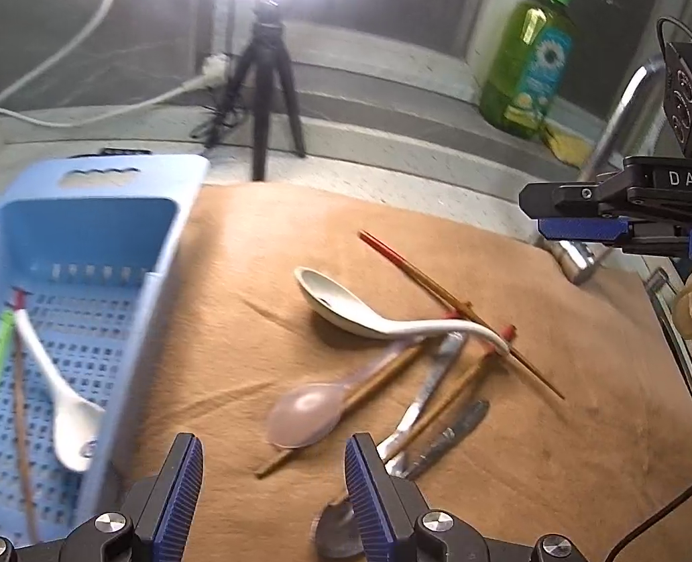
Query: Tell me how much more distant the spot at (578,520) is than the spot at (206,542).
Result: 56 millimetres
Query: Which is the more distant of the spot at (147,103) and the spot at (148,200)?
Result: The spot at (147,103)
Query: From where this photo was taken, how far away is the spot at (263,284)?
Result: 298 millimetres
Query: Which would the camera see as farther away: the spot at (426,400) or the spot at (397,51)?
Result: The spot at (397,51)
